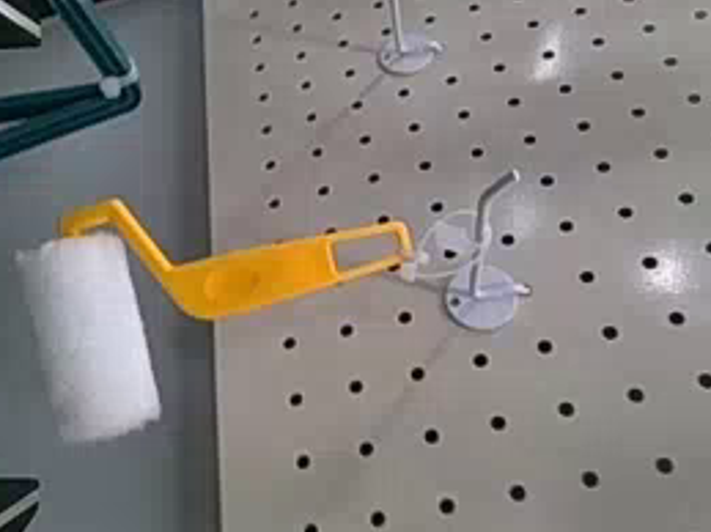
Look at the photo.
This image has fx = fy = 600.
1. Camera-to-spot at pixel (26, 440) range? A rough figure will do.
32 centimetres.
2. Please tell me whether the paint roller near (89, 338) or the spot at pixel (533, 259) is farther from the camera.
The spot at pixel (533, 259).
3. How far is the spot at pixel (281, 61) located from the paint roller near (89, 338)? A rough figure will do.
24 centimetres.
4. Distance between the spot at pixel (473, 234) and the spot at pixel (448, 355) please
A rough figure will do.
7 centimetres.
